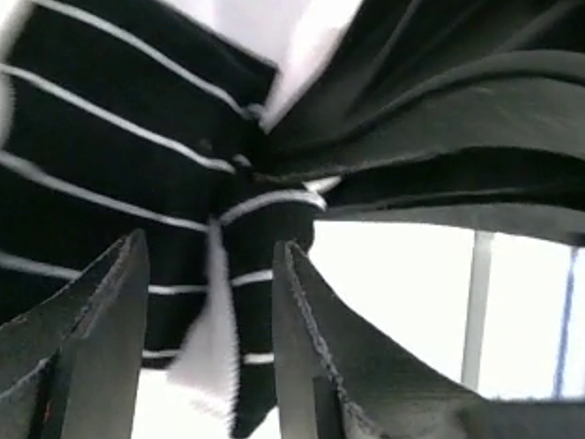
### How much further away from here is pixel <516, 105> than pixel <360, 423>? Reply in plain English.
2.0 in more distance.

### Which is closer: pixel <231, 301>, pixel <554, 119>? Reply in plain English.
That would be pixel <554, 119>.

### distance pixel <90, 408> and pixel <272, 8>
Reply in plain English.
5.0 in or so.

